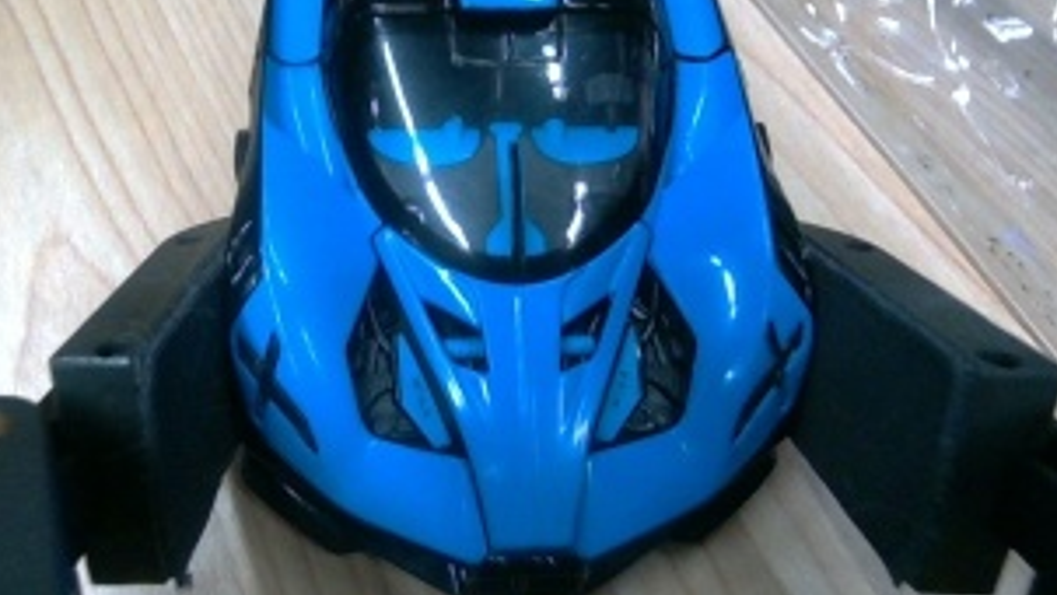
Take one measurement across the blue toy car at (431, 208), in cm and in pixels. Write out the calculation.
Real span ≈ 5.8 cm
Edges: (236, 208), (785, 208)
Apparent span = 785 - 236 = 549 px
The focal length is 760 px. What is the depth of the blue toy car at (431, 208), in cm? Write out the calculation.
Distance from the camera = focal length × real span / apparent span = 760 × 5.8 / 549 = 8.0 cm
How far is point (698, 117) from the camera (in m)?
0.08
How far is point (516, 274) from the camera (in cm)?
7.5
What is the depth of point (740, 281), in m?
0.08
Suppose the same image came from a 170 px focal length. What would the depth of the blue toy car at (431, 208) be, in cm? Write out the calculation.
Distance from the camera = focal length × real span / apparent span = 170 × 5.8 / 549 = 1.8 cm
